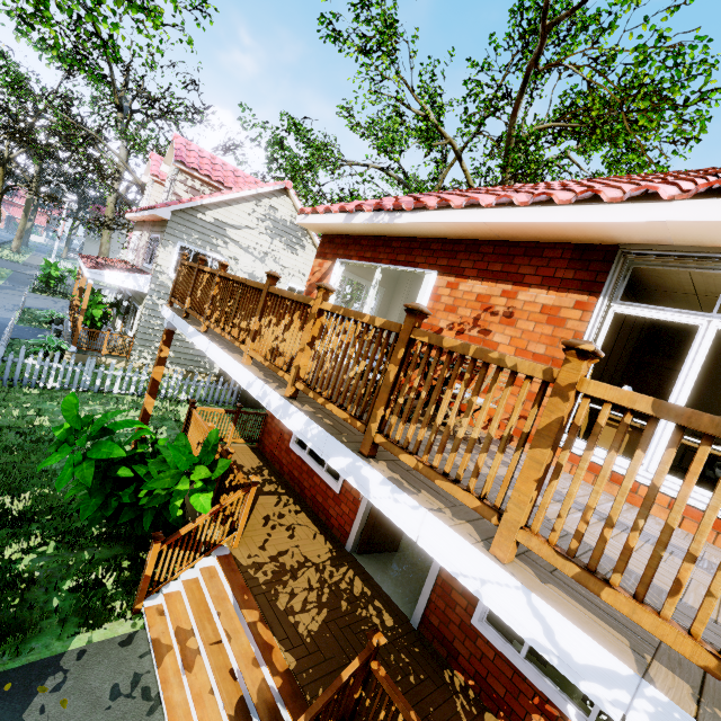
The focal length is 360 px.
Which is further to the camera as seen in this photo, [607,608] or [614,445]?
[607,608]

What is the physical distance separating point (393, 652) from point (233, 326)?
471cm

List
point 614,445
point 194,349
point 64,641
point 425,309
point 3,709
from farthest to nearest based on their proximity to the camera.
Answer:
point 194,349
point 64,641
point 3,709
point 425,309
point 614,445

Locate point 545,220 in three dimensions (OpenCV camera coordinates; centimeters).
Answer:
(219, -166, 426)

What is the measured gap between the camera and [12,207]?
3041 inches

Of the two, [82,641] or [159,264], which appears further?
[159,264]

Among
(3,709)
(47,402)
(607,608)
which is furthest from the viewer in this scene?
(47,402)

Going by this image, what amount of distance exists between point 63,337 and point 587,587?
758 inches

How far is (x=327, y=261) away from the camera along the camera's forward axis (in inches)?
339

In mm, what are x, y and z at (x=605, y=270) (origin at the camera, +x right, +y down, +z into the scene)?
(2902, -1061, 4270)

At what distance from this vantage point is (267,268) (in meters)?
16.7

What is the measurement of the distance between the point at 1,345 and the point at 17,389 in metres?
1.24

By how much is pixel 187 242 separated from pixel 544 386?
15.6 meters

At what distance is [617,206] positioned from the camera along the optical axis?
373 cm

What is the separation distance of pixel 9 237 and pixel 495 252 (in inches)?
3363

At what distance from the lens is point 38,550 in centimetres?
536

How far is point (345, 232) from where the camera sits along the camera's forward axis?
8.08 meters

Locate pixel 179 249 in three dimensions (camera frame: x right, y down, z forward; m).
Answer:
(-7.23, -4.44, 14.41)

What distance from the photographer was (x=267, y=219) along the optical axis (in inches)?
632

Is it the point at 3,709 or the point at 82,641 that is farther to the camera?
the point at 82,641

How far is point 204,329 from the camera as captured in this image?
5.42 m

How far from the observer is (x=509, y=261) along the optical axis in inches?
204

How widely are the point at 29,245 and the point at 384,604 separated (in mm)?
77318
